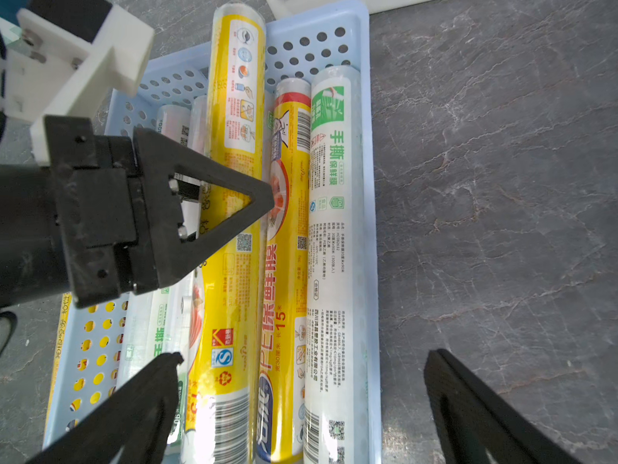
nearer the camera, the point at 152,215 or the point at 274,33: The point at 152,215
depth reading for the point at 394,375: 21.3 cm
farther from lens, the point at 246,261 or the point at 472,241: The point at 472,241
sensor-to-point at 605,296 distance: 18.7 cm
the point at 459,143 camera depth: 23.0 cm
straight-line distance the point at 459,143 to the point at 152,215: 24.2 cm
